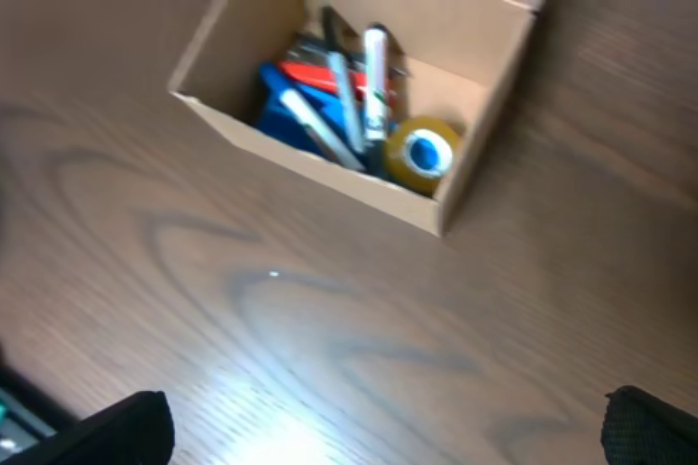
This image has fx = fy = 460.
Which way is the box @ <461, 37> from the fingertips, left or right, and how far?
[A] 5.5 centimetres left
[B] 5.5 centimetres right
B
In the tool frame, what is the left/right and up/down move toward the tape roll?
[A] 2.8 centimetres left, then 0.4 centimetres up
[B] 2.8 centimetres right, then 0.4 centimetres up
B
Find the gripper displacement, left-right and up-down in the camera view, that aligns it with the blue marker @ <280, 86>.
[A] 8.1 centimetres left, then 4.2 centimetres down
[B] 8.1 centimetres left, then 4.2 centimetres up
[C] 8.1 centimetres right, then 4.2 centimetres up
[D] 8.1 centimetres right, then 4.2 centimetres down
B
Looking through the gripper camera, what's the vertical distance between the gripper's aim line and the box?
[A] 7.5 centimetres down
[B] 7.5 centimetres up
B
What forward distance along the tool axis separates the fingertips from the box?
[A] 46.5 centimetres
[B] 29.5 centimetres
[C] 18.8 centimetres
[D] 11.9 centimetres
B
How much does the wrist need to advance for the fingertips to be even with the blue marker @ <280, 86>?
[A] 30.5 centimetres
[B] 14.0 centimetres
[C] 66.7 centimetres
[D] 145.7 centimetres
A
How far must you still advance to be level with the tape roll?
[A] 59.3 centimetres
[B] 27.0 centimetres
B
